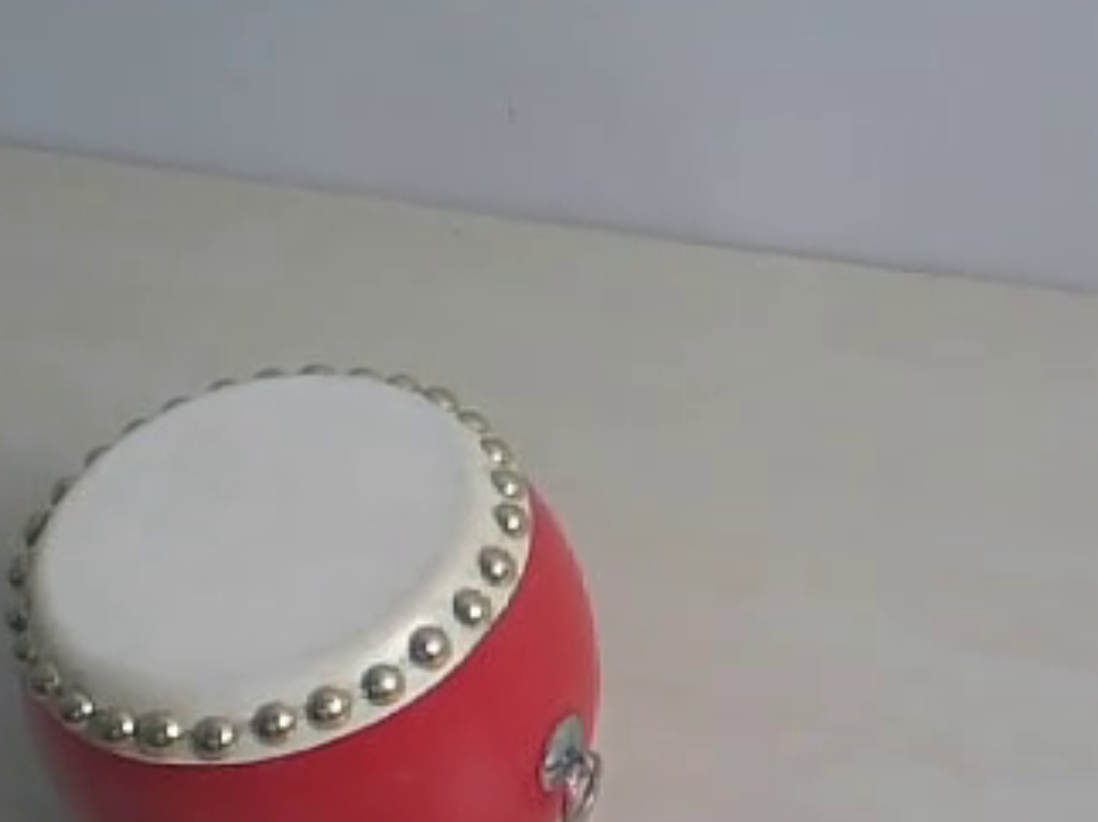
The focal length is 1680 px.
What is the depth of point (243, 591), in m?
0.377
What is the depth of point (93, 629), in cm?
37.5
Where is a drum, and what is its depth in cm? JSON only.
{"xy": [305, 639], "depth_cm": 36.5}
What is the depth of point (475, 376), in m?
0.588
